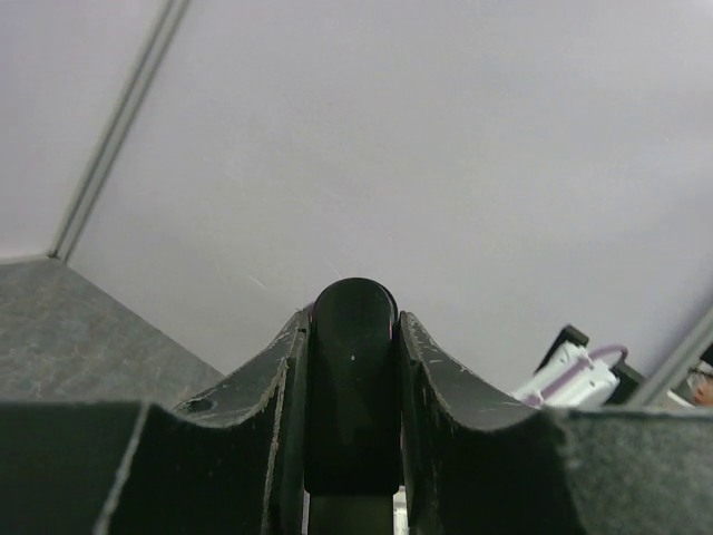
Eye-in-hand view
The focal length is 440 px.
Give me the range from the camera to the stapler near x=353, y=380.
Approx. 4.8 in.
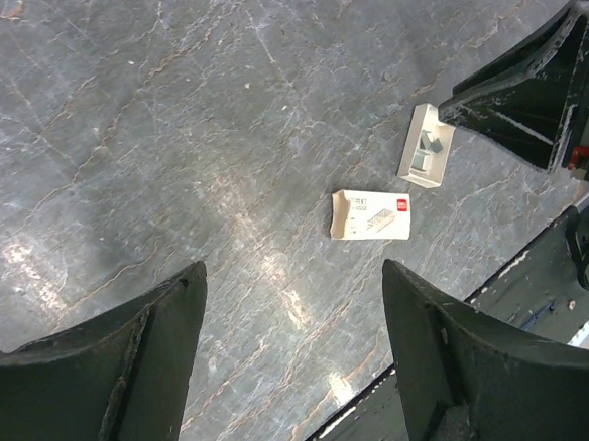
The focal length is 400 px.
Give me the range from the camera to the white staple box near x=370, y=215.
Approx. 9.9 in.
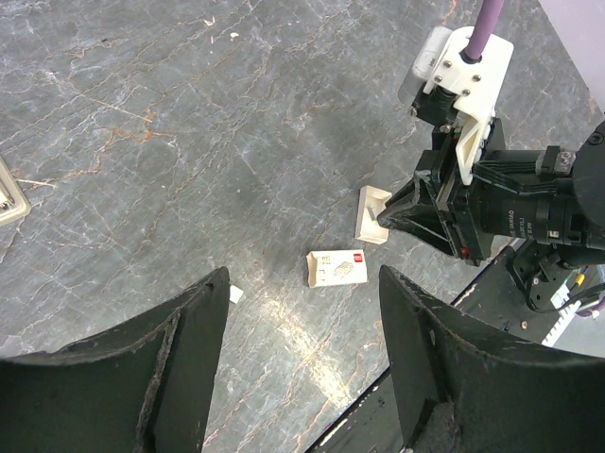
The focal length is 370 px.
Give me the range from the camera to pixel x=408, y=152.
Approx. 16.3 in.
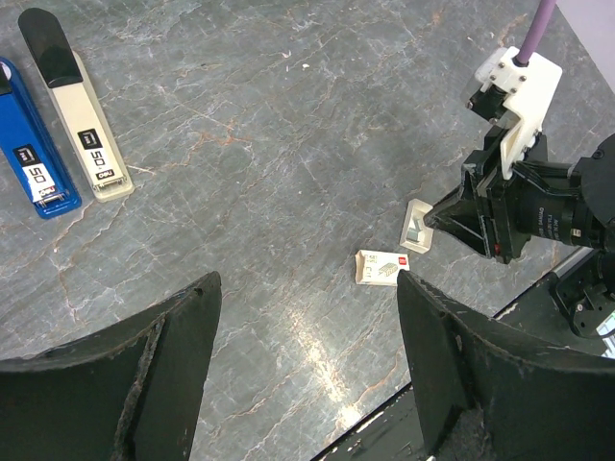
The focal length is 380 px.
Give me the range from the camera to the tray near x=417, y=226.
Approx. 16.1 in.
